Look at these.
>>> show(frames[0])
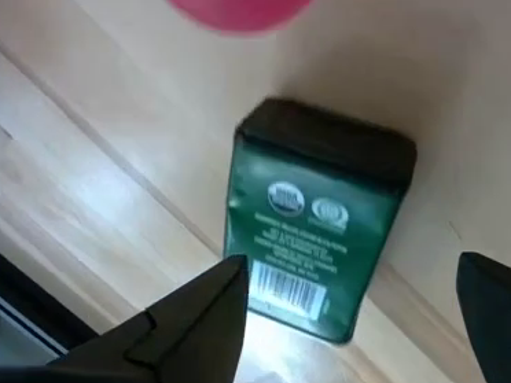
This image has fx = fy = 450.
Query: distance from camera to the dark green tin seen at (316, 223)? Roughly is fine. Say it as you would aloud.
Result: Fifteen centimetres.
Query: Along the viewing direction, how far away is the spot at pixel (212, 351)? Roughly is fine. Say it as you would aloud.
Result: Eight centimetres.
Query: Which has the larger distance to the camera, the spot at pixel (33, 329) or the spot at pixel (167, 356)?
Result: The spot at pixel (33, 329).
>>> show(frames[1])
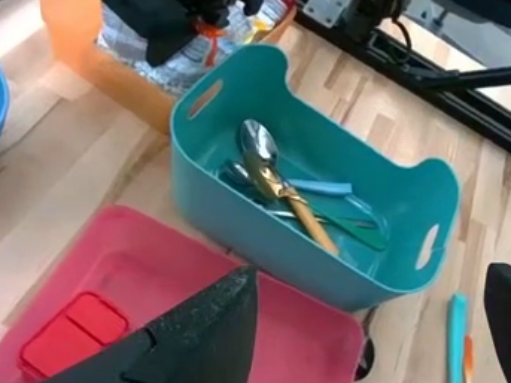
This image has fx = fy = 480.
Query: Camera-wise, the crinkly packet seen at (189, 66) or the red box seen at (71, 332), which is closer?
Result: The red box.
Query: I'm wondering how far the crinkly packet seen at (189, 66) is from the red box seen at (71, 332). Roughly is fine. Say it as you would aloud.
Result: Twenty-eight centimetres.
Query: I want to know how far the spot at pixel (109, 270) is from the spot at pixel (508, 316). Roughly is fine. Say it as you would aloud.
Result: Forty-two centimetres.
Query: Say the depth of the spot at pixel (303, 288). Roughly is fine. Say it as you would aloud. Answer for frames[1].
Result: Forty-seven centimetres.
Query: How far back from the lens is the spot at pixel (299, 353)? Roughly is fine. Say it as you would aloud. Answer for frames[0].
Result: Twenty-four centimetres.
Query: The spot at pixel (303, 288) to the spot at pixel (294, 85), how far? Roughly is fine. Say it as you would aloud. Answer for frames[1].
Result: Thirty-one centimetres.
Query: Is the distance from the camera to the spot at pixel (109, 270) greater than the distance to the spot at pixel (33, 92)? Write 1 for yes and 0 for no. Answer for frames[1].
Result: 0
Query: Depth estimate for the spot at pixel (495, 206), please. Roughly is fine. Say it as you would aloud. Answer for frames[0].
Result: Fifteen centimetres.
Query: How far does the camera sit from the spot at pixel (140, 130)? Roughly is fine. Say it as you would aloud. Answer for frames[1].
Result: Fifty-five centimetres.
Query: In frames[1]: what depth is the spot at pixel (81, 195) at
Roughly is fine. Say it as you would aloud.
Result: Forty-nine centimetres.
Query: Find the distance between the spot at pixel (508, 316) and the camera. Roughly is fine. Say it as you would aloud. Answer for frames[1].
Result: Nine centimetres.
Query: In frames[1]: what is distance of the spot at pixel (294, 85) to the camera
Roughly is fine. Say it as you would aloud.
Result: Sixty-six centimetres.
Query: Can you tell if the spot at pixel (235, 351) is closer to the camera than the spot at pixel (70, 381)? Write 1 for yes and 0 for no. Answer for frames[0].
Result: 0
